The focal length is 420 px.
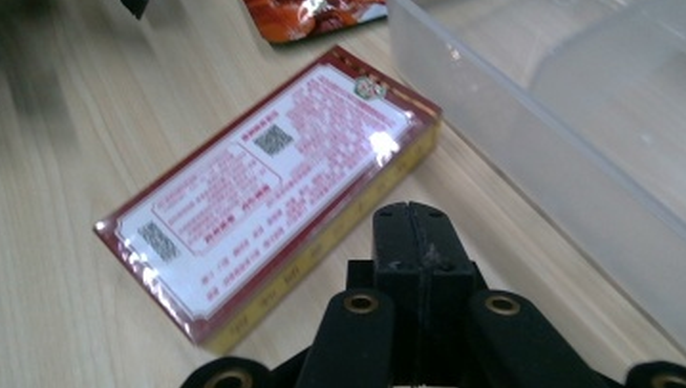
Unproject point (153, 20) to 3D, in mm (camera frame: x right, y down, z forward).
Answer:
(-106, -98, 241)

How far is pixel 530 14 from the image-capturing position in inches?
8.59

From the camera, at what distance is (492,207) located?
0.163m

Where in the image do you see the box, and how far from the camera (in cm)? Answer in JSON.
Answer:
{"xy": [266, 180], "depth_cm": 15.0}

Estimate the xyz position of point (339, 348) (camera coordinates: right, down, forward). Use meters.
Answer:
(0.000, 0.023, 0.060)

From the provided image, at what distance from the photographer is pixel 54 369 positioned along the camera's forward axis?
146 mm

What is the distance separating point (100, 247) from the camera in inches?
6.65

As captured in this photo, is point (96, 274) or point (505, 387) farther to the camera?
point (96, 274)

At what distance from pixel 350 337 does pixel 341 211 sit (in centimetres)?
8.3

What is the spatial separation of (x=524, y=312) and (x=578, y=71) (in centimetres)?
17.1

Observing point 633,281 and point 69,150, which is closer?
point 633,281

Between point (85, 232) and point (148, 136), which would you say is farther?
point (148, 136)

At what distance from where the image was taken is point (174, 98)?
0.683 ft

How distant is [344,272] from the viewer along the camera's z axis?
0.508 feet

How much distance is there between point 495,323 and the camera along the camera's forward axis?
6.4 centimetres

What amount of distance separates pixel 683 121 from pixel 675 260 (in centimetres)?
10.3

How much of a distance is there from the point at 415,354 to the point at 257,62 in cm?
18.0

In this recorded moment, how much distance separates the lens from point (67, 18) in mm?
247
